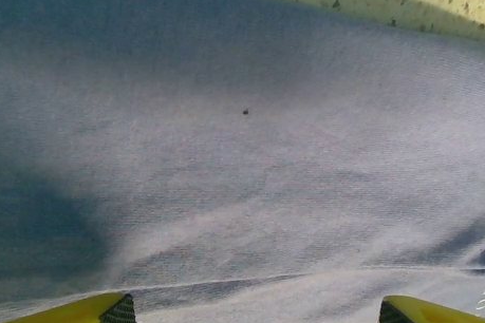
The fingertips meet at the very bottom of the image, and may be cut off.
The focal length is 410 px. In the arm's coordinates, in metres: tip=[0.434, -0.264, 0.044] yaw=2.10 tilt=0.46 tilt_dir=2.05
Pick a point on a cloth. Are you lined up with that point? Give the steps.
Cloth: at (261, 165)
Where the gripper would land: (210, 243)
Offset right in the picture ≈ 0.016 m
Offset up in the picture ≈ 0.022 m
Picture right, in the arm's axes = (cos(yaw), sin(yaw)) = (cos(2.10), sin(2.10)) = (-0.505, 0.863)
Picture up, in the arm's axes = (-sin(yaw), cos(yaw)) = (-0.863, -0.505)
Move = offset right × picture right + offset up × picture up = 0.016 × (-0.505, 0.863) + 0.022 × (-0.863, -0.505) = (-0.027, 0.003) m
New position = tip + move = (0.434, -0.264) + (-0.027, 0.003) = (0.407, -0.261) m
Distance to move = √((-0.027)² + 0.003²) = 0.027 m
Lined up (within 0.02 m)? 0.027 ≥ 0.02, so no
